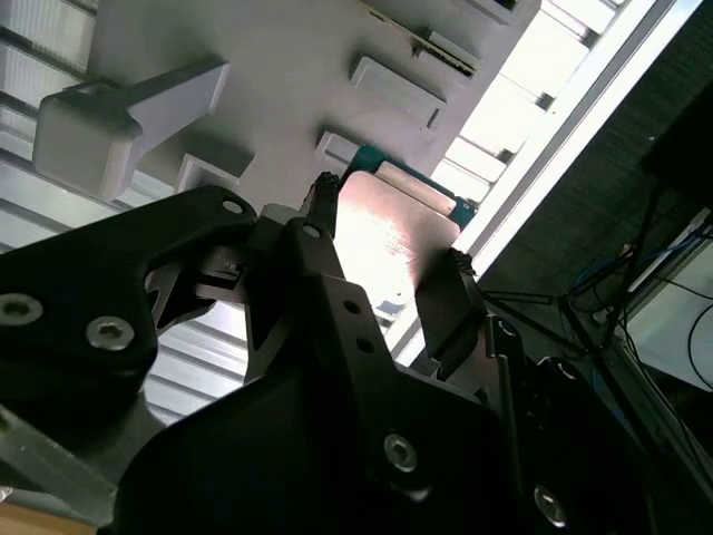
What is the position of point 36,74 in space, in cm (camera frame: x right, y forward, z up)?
(-19.8, 27.2, 11.9)

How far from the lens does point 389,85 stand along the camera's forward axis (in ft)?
0.828

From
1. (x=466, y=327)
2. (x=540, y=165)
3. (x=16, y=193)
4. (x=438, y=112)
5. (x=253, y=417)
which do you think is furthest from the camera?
(x=16, y=193)

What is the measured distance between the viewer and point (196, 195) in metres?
0.104

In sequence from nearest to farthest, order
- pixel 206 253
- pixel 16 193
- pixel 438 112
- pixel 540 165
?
pixel 206 253, pixel 438 112, pixel 540 165, pixel 16 193

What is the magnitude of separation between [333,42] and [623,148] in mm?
1118

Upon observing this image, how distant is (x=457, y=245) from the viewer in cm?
32.6

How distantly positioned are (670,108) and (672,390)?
3.116 feet

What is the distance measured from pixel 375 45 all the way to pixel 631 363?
3.518 feet

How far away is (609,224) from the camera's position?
4.017ft

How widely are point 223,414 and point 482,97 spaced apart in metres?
0.260

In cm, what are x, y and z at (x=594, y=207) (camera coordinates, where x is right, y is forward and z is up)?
(65.5, 120.0, 15.7)

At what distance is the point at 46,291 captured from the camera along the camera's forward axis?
64mm

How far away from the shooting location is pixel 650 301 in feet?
3.907

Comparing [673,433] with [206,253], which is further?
[673,433]

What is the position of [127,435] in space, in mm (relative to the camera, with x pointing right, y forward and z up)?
(-32, 62, -24)

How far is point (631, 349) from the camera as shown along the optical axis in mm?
1057

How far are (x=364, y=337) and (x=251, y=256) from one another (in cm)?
4.0

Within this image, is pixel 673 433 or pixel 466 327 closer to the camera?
pixel 466 327

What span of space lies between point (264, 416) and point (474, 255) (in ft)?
0.933

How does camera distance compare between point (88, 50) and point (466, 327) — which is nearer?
point (466, 327)

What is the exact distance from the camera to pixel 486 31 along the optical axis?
0.806ft

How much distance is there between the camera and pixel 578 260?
50.78 inches
